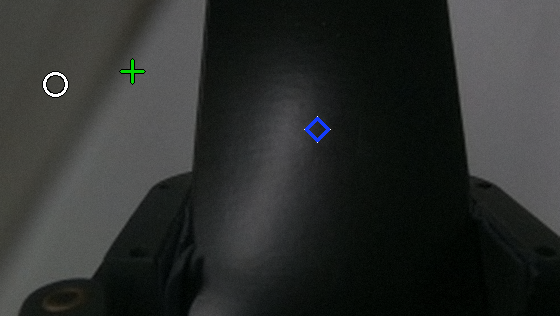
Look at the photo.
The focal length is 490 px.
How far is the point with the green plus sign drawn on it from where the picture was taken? 16.9 centimeters.
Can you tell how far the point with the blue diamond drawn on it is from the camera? 8.9 centimeters.
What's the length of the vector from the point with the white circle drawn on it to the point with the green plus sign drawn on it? 2.8 centimeters.
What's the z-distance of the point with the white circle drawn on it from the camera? 14.9 centimeters.
